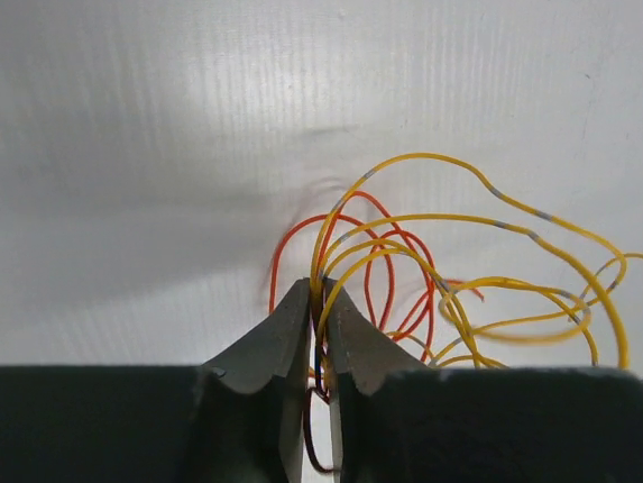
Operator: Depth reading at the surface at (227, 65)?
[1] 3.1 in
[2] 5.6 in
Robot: [2]
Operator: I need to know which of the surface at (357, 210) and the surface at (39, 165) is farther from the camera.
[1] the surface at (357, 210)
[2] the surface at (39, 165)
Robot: [1]
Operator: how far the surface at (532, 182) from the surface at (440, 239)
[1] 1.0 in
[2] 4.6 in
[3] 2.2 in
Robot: [3]
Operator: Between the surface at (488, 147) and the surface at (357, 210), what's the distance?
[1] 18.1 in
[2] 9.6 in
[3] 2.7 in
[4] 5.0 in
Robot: [3]
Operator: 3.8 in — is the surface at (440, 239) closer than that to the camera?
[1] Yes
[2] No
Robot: [2]
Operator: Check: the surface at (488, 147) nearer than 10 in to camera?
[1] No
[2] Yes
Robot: [2]
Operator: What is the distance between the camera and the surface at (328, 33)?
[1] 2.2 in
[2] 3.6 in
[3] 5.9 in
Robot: [3]
